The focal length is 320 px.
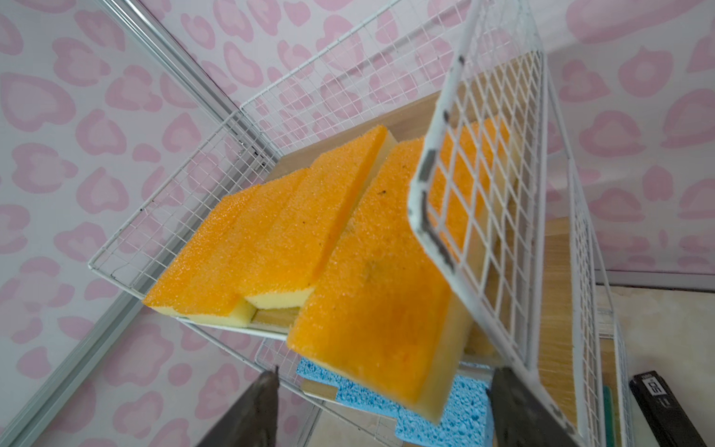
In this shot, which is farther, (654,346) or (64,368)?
(64,368)

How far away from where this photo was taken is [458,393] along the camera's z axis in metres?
0.24

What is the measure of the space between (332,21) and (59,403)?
0.57 m

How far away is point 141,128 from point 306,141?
0.26 m

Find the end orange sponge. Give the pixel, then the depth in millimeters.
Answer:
(376, 304), 110 millimeters

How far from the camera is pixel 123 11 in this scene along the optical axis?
505 mm

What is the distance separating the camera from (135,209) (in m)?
0.54

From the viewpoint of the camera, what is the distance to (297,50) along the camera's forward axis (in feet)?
1.48

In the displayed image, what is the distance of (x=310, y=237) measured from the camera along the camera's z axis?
176mm

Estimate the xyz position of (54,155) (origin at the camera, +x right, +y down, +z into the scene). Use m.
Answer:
(-0.421, -0.091, 0.480)

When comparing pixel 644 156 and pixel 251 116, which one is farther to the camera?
pixel 251 116

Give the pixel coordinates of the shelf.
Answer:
[487,196]

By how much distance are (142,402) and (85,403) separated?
2.77 inches

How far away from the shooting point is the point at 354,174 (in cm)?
18.6

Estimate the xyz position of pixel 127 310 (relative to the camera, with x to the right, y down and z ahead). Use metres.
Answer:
(-0.331, 0.117, 0.500)

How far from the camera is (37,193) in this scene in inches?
18.50

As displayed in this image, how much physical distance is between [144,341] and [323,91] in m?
0.47

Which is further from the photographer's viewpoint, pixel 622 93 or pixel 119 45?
pixel 119 45

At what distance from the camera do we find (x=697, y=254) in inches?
15.10
